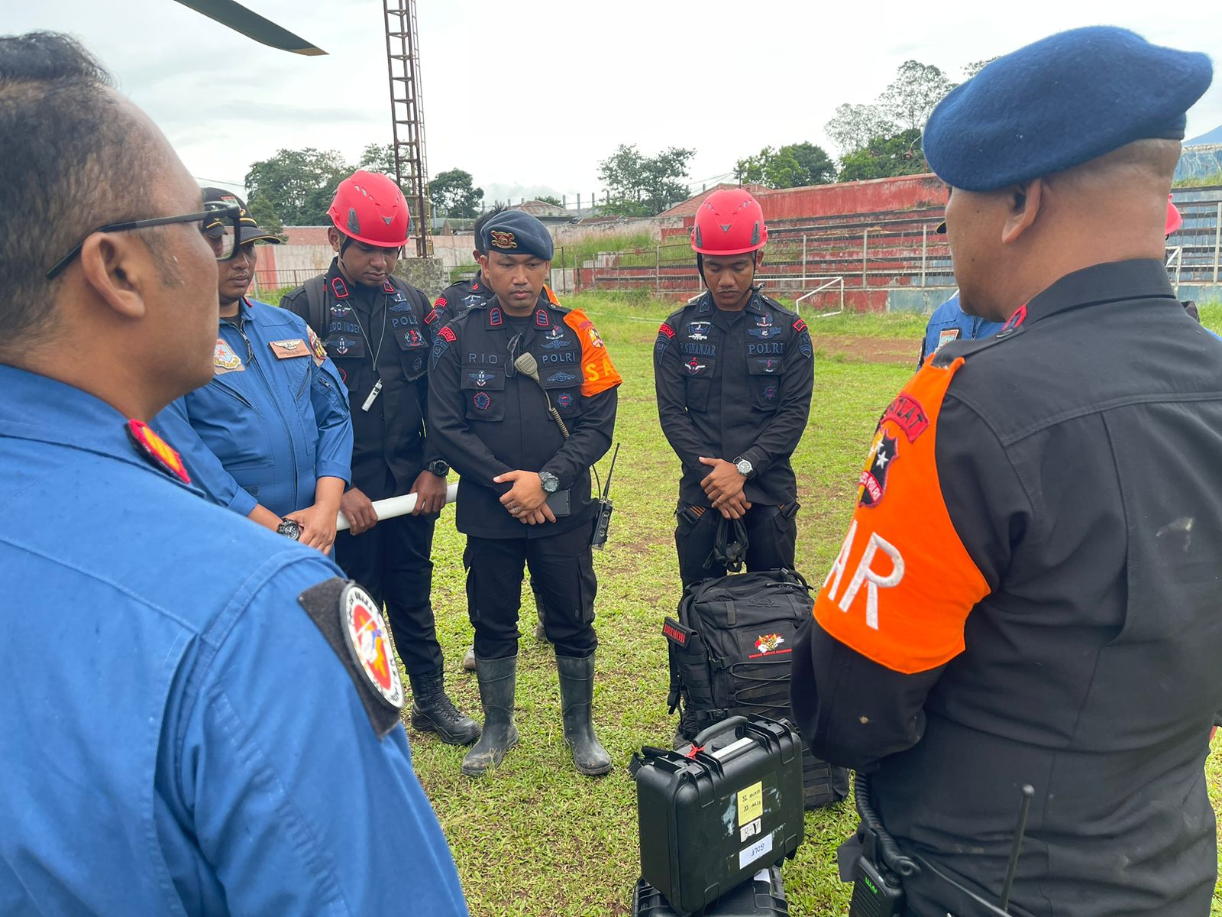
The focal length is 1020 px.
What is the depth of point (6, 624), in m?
1.140
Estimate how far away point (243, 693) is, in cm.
113.0
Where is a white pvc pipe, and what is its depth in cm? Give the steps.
Location: (396, 507)
Edges: (335, 523), (457, 489)
Span in the image = √((457 − 335)² + (523 − 489)²) = 127 px
Physical span ≈ 36.2 cm
Distance = focal length × physical span / span in the image = 1020 × 36.2 / 127 = 290.7 cm
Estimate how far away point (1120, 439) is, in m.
1.398
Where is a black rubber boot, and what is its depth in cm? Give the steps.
Location: (494, 714)
Edges: (482, 776), (502, 659)
Span in the image = √((502 − 482)² + (776 − 659)²) = 119 px
Physical span ≈ 34.4 cm
Distance = focal length × physical span / span in the image = 1020 × 34.4 / 119 = 294.9 cm
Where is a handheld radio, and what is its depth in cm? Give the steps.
Location: (604, 509)
Edges: (598, 548), (616, 443)
Span in the image = √((616 − 598)² + (548 − 443)²) = 107 px
Physical span ≈ 31.7 cm
Distance = focal length × physical span / span in the image = 1020 × 31.7 / 107 = 302.2 cm
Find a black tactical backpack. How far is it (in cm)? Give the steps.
Location: (743, 660)
Edges: (709, 580), (806, 807)
Span in the image = √((806 − 709)² + (807 − 580)²) = 247 px
Physical span ≈ 65.7 cm
Distance = focal length × physical span / span in the image = 1020 × 65.7 / 247 = 271.3 cm
